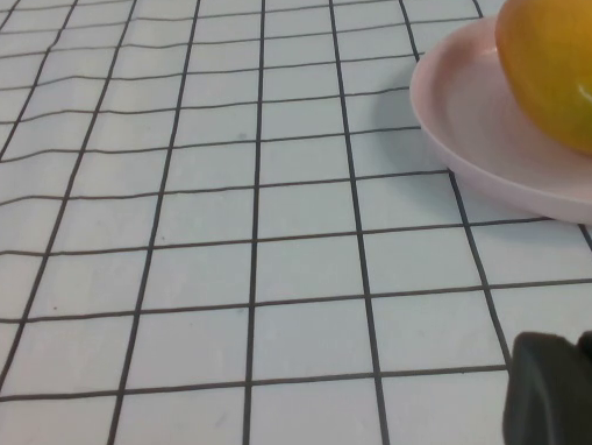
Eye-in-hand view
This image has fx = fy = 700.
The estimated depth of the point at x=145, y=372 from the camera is 11 in.
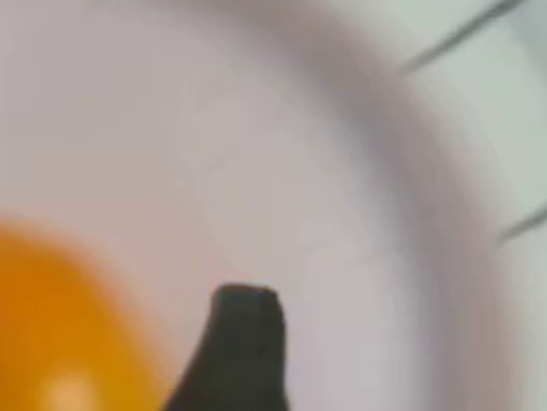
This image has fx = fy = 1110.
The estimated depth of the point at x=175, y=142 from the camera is 9 in.
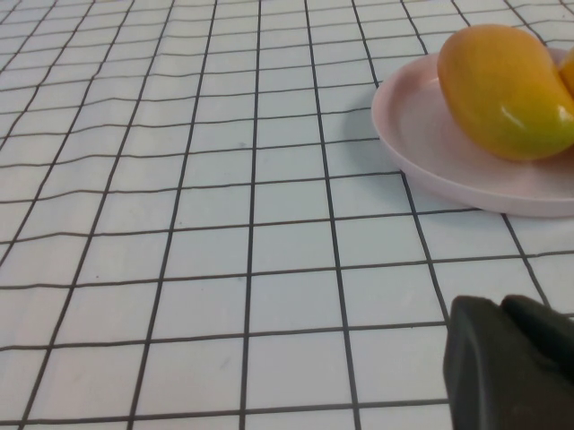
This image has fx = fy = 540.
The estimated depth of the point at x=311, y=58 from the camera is 19 in.
